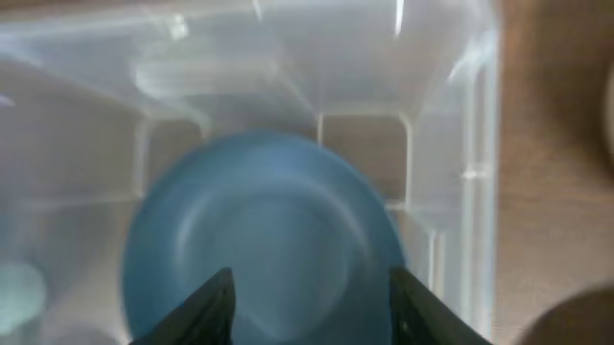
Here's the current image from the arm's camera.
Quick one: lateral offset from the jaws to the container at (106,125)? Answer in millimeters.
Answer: 201 mm left
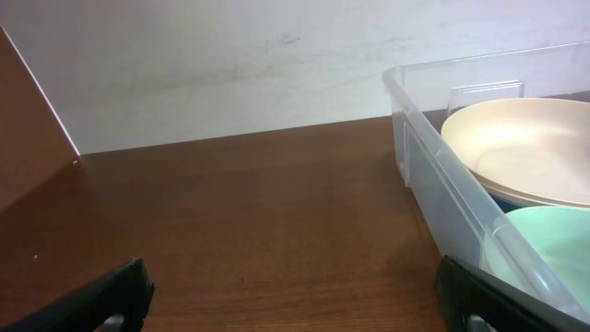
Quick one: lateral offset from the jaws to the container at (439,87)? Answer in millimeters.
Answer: 196 mm right
